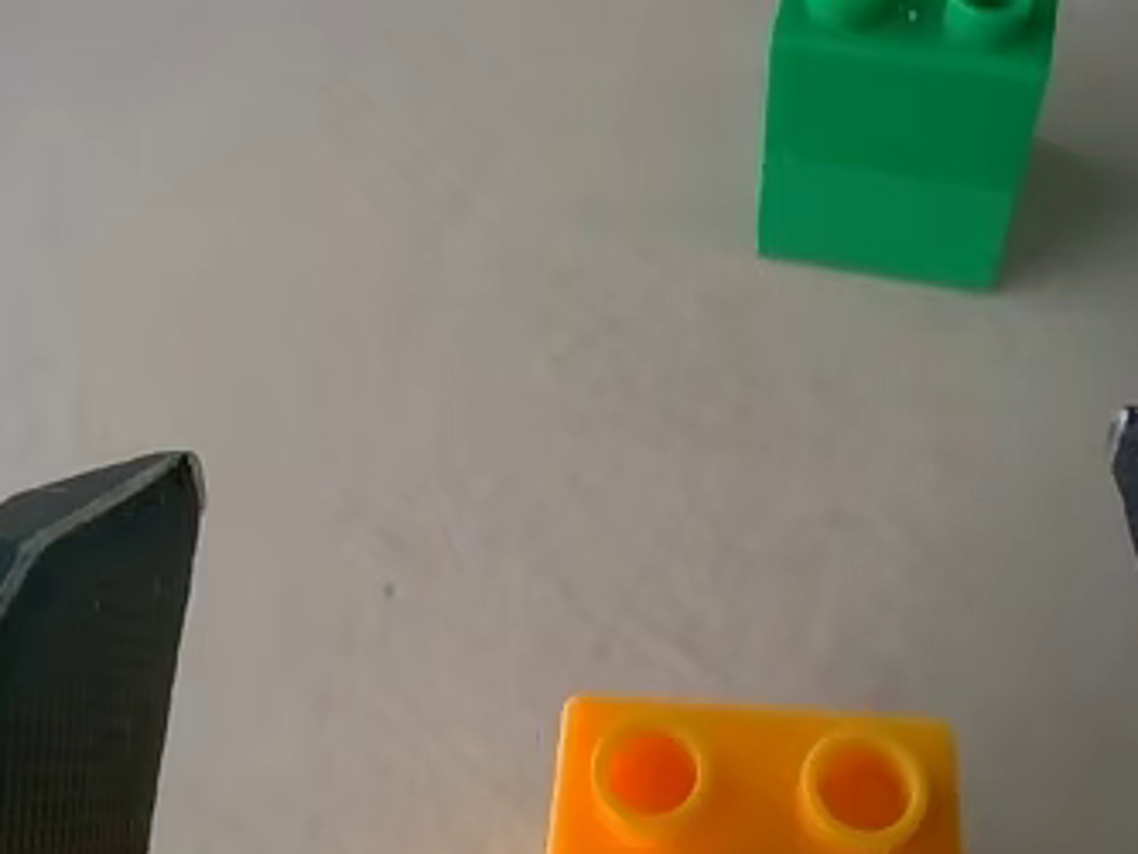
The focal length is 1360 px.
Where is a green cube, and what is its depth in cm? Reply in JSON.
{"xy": [914, 32], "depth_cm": 14.9}
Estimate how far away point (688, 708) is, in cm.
11.0
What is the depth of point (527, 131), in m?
0.191
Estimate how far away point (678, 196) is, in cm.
18.1
